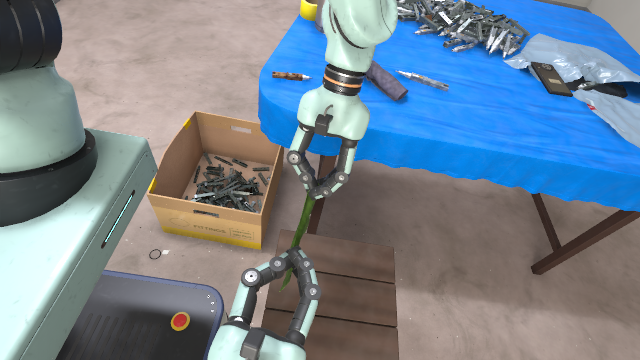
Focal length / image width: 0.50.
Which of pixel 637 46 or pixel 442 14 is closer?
pixel 442 14

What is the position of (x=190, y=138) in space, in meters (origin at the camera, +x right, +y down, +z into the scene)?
(-0.548, -0.176, 1.386)

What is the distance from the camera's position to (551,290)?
4.554 feet

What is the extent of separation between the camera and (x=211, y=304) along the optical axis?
912 millimetres

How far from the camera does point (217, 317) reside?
89.4cm

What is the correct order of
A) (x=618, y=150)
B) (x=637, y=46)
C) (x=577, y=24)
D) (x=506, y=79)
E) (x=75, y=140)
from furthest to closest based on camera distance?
(x=637, y=46), (x=577, y=24), (x=506, y=79), (x=618, y=150), (x=75, y=140)

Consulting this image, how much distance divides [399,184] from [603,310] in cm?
98.1

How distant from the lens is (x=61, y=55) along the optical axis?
186.5 centimetres

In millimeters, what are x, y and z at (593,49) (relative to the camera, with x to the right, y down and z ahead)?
(964, -460, 1154)

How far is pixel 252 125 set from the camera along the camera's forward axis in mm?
1394

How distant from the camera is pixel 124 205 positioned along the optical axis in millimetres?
465

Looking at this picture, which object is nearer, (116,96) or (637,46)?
(116,96)

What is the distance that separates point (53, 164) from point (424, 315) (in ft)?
4.040

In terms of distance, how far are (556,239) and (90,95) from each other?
2.303m

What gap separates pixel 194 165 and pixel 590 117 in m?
1.437

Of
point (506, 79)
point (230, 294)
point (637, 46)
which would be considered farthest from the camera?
point (637, 46)

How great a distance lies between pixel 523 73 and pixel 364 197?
2.626ft

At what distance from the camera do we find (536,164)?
0.773m

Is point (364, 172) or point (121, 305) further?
point (364, 172)

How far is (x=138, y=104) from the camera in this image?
5.622ft

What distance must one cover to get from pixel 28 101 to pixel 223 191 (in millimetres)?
1059

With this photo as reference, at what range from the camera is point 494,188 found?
171.1cm

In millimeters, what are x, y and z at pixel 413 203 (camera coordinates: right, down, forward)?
(449, 113, 1571)
